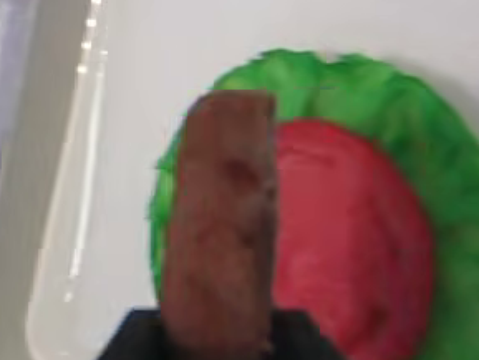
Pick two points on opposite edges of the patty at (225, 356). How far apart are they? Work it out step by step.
True size ≈ 1.2 cm
Edges: (172, 354), (267, 358)
Size in pixels = √((267 − 172)² + (358 − 354)²) = 95 px
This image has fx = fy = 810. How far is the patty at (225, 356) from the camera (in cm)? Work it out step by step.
Depth = focal length × true size / size in pixels = 810 × 1.2 / 95 = 10.2 cm
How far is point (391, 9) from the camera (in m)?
0.254
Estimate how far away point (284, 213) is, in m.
0.242
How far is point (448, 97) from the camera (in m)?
0.248
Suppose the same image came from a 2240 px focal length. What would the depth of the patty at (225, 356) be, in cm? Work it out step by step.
Depth = focal length × true size / size in pixels = 2240 × 1.2 / 95 = 28.3 cm
